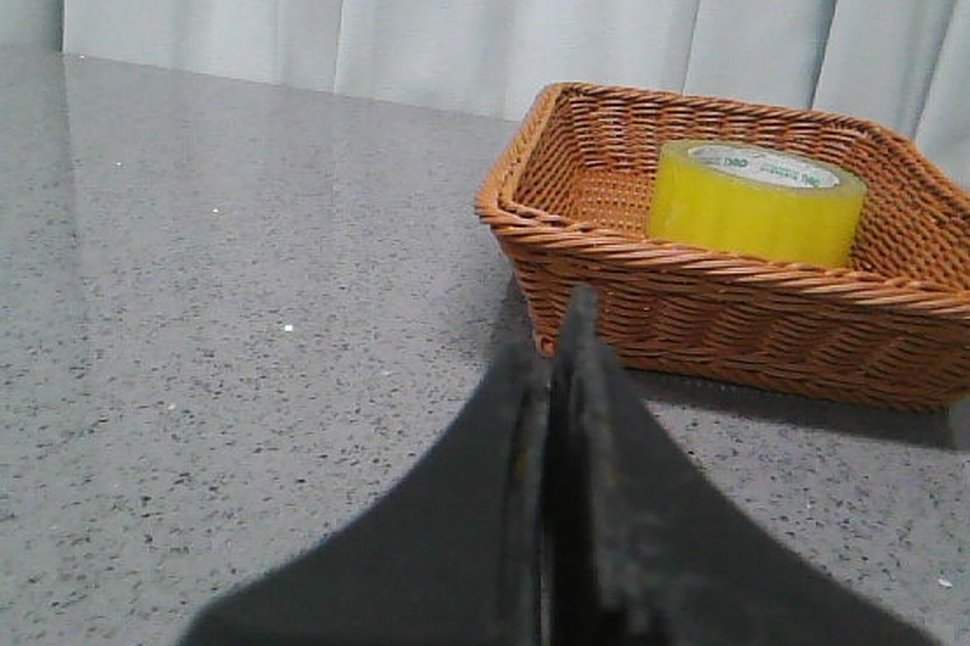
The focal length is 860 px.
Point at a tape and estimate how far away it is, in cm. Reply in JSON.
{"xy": [725, 195], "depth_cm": 42.6}
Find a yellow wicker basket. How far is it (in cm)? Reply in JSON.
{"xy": [948, 298], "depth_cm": 30.3}
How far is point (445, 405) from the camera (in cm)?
31.5
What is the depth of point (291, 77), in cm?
79.8
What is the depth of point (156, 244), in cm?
42.0
